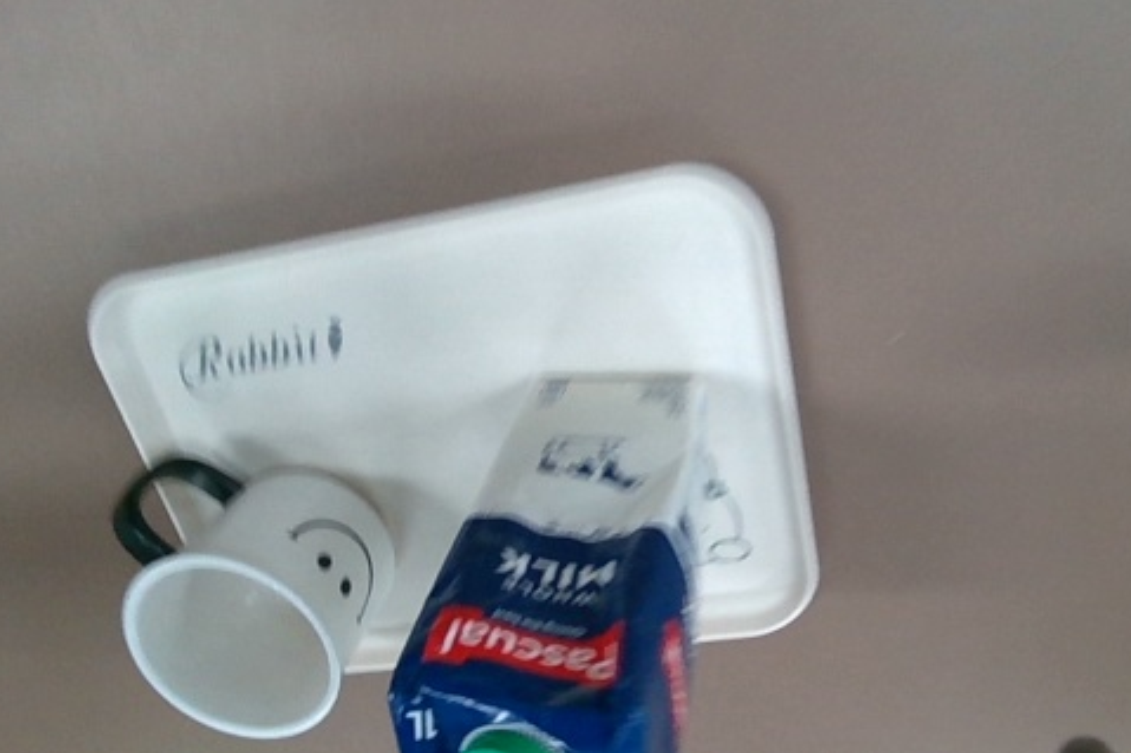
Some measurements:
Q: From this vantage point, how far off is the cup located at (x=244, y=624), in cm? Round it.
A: 42 cm
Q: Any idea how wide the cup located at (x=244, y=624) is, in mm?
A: 99 mm
